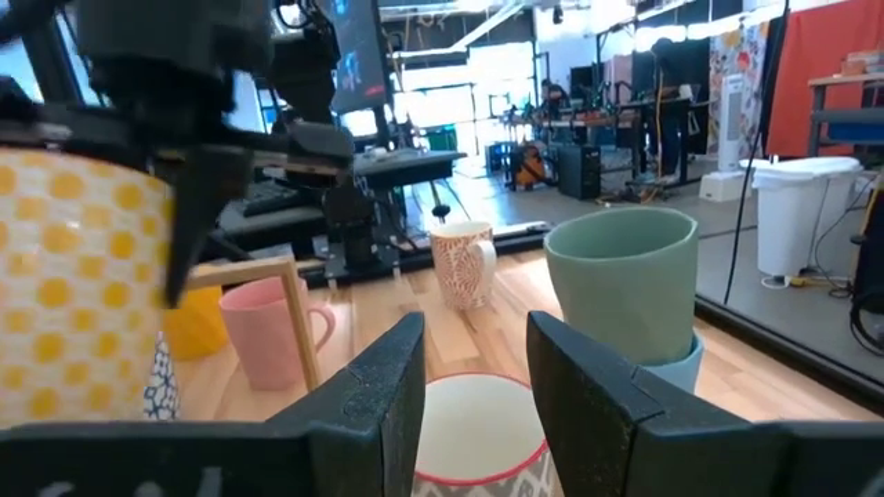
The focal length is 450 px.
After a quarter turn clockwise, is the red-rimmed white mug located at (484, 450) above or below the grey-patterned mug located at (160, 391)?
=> Below
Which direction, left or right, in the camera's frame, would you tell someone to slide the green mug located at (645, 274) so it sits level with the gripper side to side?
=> Left
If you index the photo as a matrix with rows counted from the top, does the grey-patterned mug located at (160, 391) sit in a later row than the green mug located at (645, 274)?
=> Yes
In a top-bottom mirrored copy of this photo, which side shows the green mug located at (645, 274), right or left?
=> Right
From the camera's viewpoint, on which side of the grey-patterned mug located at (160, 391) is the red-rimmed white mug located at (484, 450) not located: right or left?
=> Left
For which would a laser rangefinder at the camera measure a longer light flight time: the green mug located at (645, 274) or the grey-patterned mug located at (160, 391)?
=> The grey-patterned mug
